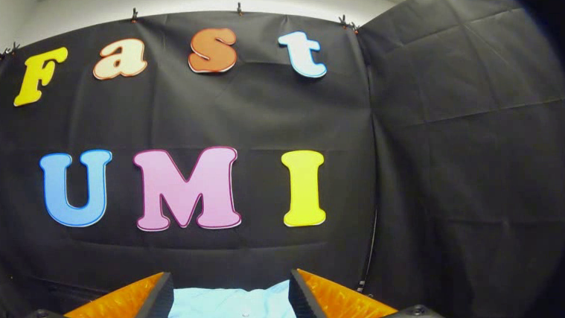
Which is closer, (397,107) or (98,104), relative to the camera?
(98,104)

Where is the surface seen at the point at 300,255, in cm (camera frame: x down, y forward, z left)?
(38.8, 81.0, -7.6)

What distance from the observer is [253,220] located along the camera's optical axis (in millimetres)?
785

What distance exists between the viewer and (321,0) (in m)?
1.389

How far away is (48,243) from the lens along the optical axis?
53.4 cm

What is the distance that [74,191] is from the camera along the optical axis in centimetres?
61.5

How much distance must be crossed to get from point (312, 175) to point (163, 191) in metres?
0.518

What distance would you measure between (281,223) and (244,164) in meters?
0.264

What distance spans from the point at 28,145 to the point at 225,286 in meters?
1.014

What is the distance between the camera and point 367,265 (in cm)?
89.5

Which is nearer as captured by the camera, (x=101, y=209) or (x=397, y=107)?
(x=101, y=209)

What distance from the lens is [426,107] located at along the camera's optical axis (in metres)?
0.766

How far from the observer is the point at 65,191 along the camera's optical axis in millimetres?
604

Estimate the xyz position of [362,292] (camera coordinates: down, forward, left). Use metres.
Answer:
(0.652, 0.886, -0.390)

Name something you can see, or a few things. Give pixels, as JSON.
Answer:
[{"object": "thin cable", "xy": [368, 250]}]

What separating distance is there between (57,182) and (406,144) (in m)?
1.308

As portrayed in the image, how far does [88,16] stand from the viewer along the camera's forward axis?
2.754 ft
